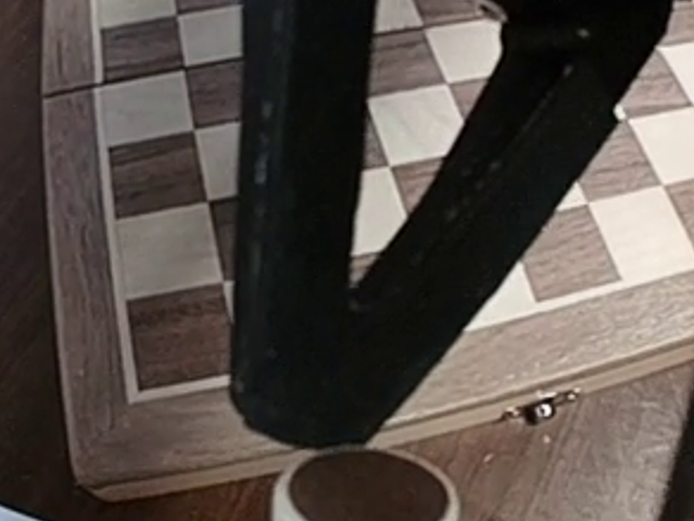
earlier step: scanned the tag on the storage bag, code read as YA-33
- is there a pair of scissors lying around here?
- no, none in view
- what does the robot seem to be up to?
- it looks like it's working over a chessboard, maybe to move or place something, though the exact goal isn't clear.
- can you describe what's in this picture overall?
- a wooden chessboard with brown and pale squares sits on a dark wood surface, with a small metal clasp on its near edge. a black v-shaped part, probably from the gripper, covers some of the squares. at the bottom there's a round thing with a brown top and a whitish rim.
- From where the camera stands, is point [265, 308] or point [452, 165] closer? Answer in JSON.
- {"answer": "point [265, 308]"}
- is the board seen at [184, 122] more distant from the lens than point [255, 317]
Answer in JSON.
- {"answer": true}
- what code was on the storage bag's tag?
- YA-33
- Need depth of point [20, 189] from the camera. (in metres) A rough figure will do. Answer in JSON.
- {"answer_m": 0.28}
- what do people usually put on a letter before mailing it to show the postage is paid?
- a stamp
